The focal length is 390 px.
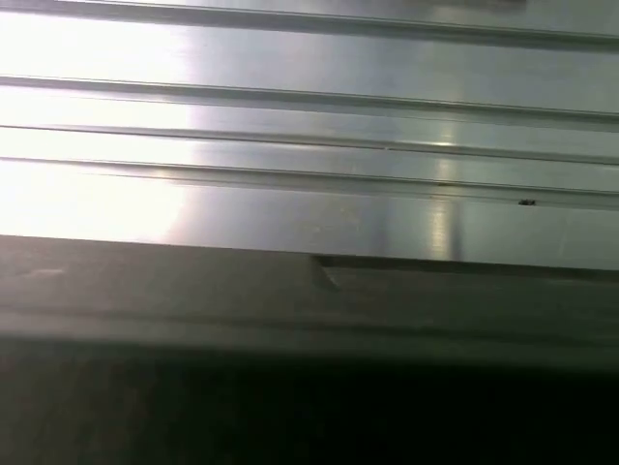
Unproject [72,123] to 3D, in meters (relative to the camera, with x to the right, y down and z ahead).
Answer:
(-0.119, -0.057, 0.193)

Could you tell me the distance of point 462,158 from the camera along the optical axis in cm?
19.8

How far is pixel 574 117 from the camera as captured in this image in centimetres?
19.6

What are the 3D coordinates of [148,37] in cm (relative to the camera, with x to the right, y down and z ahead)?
(-8.0, -10.0, 19.0)

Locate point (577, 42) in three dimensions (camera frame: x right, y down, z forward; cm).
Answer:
(13.8, -9.9, 19.4)

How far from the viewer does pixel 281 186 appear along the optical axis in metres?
0.20

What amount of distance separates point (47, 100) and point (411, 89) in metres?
0.18

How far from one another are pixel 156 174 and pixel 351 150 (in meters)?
0.10

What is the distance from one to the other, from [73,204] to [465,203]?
0.20 metres

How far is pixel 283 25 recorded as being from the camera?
0.626 ft

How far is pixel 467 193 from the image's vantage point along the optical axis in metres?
0.20

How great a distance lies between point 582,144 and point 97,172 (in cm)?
25.2

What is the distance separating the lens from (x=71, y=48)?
0.622ft

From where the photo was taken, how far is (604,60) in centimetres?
19.5

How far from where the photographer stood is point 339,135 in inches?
7.71

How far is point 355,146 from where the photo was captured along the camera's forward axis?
197 mm

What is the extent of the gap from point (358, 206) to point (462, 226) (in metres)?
0.06

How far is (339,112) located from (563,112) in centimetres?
11.6
